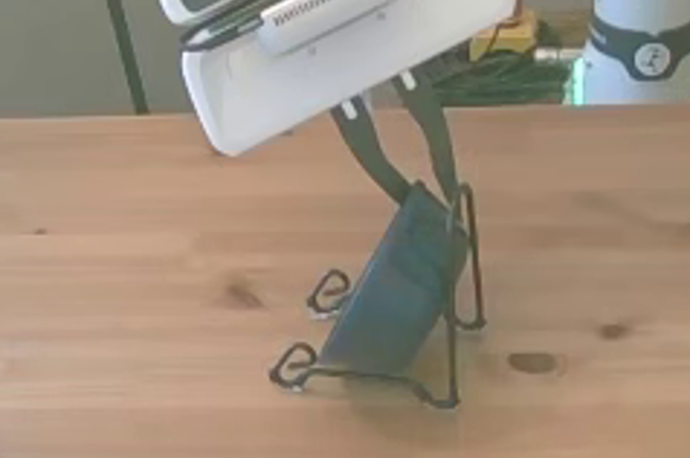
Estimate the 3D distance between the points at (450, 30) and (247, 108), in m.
0.127
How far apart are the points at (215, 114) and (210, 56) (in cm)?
3.3
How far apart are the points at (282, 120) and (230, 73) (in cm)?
4.0
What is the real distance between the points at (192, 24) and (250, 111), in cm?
5.9
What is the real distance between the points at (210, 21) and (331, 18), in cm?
6.9
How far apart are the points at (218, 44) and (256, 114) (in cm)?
4.5
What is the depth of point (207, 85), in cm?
65.3
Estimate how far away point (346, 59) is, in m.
0.662
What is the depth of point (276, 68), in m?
0.658
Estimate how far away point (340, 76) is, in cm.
66.3
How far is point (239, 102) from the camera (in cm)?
65.9
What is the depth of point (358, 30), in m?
0.660
